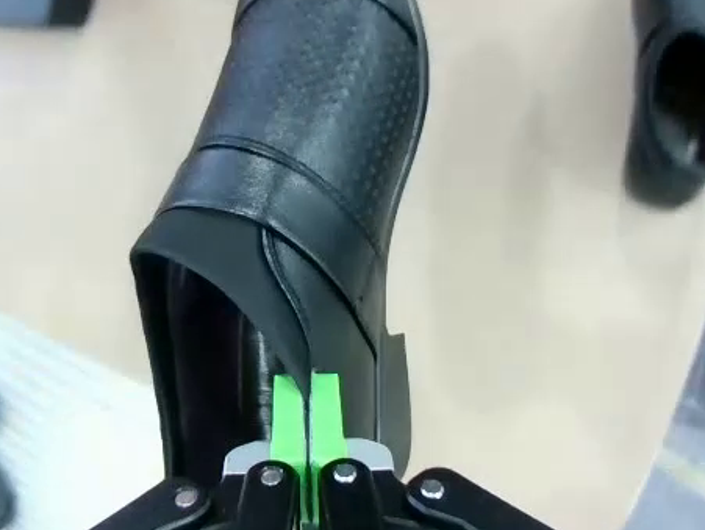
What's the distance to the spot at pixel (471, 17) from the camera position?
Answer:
0.454 m or so.
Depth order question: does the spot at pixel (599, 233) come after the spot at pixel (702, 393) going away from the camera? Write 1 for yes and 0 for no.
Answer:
0
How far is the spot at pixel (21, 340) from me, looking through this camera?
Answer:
It's 0.747 m away.
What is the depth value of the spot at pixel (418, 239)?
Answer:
Close to 0.472 m.
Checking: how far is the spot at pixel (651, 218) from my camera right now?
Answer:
Looks like 0.424 m.
